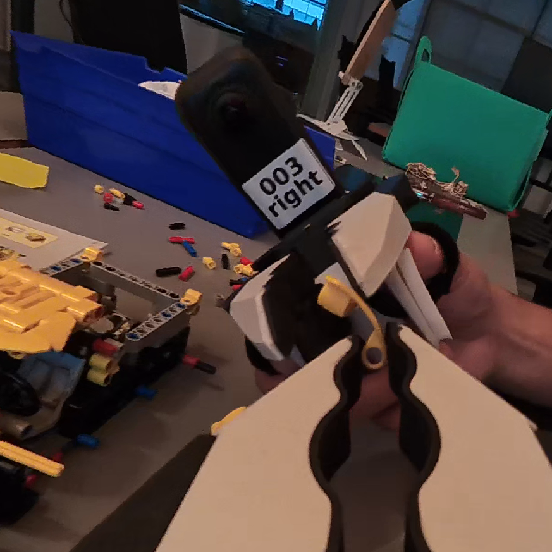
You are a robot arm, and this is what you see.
closer one (point (122, 462), point (40, 107)):
Point (122, 462).
farthest of point (116, 498) and the blue bin near (104, 131):
The blue bin near (104, 131).
point (258, 81) camera range:
26.0 centimetres.
